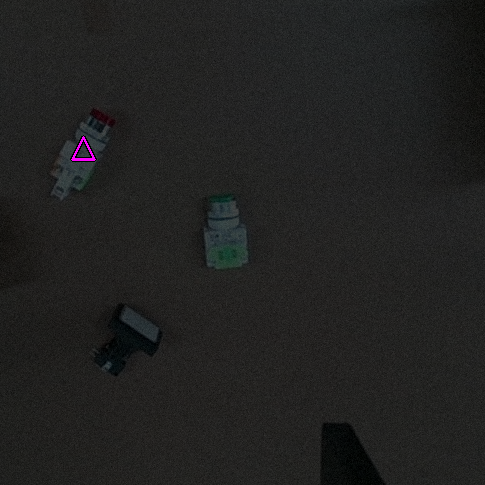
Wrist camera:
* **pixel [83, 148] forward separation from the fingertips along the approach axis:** 34.2 centimeters
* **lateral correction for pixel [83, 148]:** left
